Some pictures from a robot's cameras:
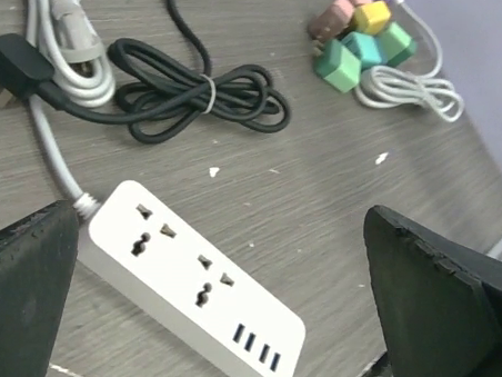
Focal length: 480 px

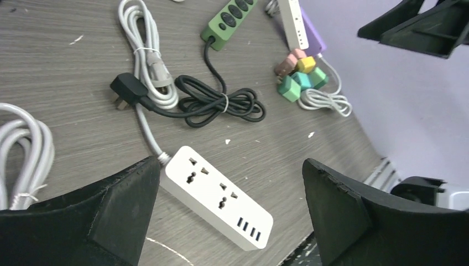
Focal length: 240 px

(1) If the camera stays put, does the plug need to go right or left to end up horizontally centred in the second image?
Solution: right
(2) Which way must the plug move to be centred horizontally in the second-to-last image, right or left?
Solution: right
